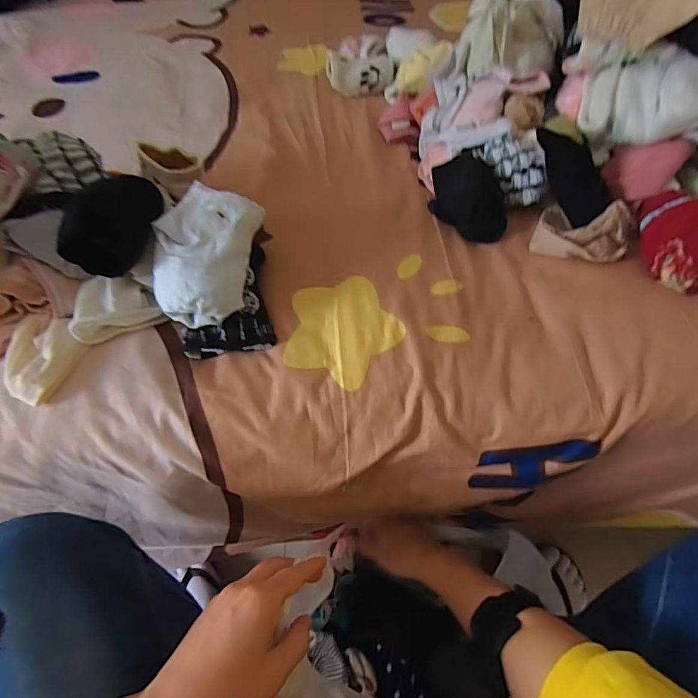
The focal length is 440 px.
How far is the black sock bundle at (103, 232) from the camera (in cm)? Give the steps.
Edges: (133, 175), (86, 273)
True size ≈ 9.3 cm
Size in pixels = √((133 − 86)² + (273 − 175)²) = 109 px
Depth = focal length × true size / size in pixels = 440 × 9.3 / 109 = 37.5 cm
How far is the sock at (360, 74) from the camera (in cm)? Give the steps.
Edges: (325, 72), (394, 77)
True size ≈ 10.5 cm
Size in pixels = √((394 − 325)² + (77 − 72)²) = 69 px
Depth = focal length × true size / size in pixels = 440 × 10.5 / 69 = 67.0 cm
